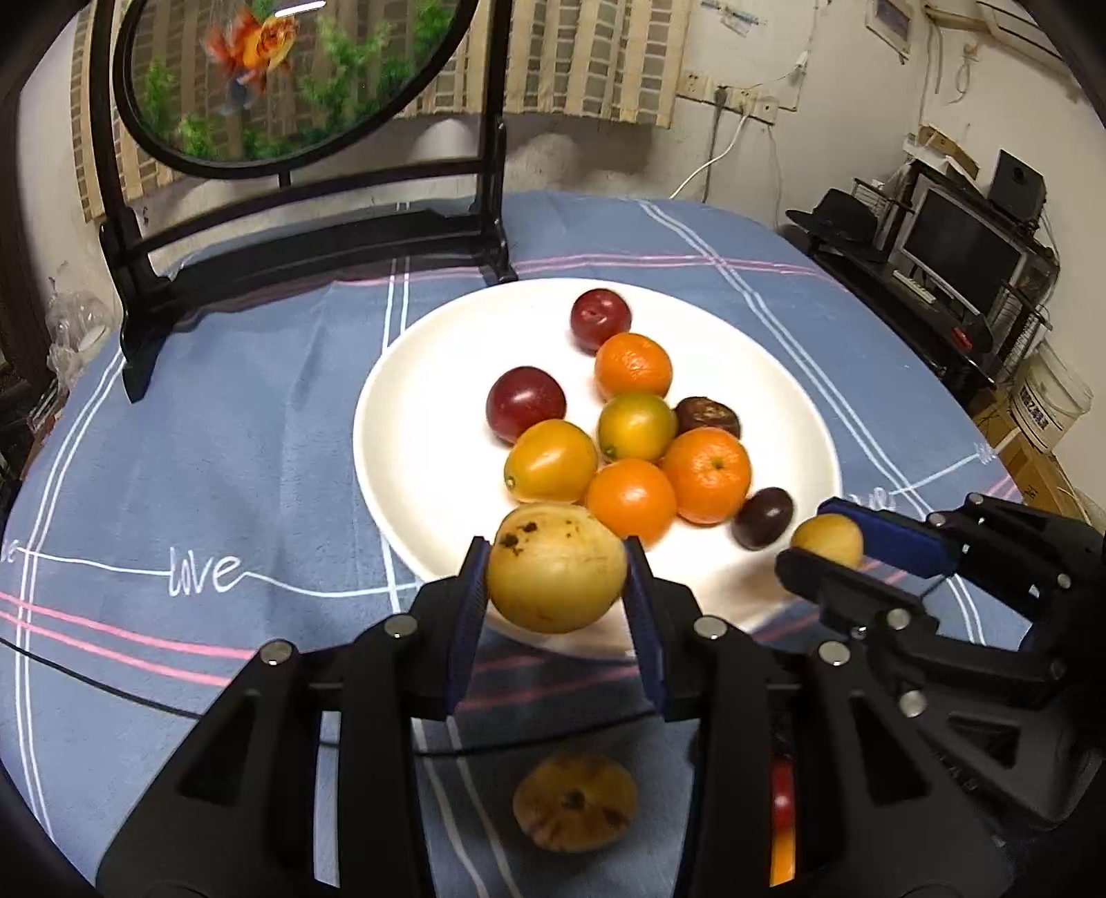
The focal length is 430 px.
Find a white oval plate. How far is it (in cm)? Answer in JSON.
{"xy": [428, 459], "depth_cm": 20.3}
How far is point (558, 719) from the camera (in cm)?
13.5
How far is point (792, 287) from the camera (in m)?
0.376
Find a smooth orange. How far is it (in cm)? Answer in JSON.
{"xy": [631, 362], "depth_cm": 21.9}
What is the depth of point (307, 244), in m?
0.283
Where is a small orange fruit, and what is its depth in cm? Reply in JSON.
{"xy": [708, 469], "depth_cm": 17.5}
